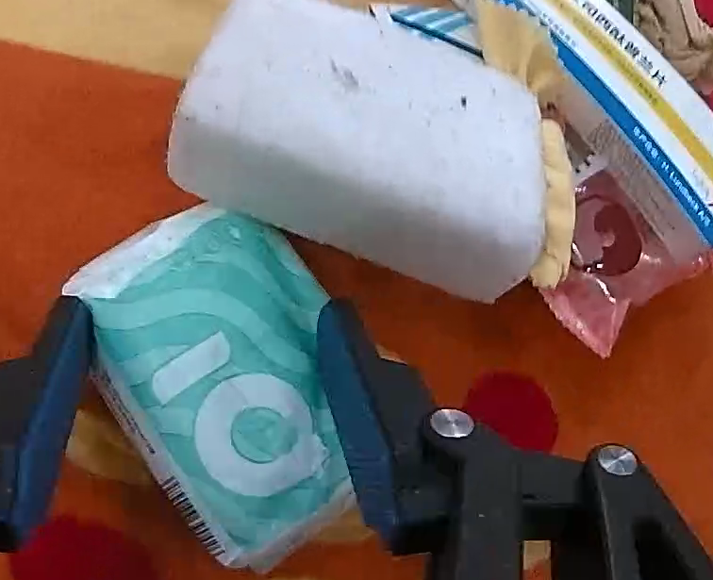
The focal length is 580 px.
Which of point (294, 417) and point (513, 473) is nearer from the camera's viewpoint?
point (513, 473)

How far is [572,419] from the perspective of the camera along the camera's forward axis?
0.557 ft

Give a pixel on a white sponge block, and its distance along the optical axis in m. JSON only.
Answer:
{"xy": [361, 144], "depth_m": 0.120}

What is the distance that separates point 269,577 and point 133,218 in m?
0.100

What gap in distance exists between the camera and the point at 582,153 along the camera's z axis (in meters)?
0.169

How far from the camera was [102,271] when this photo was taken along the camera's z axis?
0.114 metres

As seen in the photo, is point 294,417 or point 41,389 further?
point 294,417

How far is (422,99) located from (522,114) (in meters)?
0.030

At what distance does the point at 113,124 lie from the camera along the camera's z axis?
15.4cm

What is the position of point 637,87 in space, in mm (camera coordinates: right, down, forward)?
(92, -57, 161)

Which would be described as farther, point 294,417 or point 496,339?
point 496,339

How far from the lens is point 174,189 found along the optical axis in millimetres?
154

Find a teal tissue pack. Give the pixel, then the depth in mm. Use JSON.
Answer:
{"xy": [212, 380], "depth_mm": 111}

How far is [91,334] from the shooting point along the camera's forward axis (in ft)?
0.359

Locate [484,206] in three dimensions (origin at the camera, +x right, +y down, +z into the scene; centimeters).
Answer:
(2.8, -1.7, 12.5)

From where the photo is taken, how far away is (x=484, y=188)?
5.00 inches

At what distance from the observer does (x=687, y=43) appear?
234 mm

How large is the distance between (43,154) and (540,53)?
0.489 feet

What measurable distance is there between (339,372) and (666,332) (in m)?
0.144
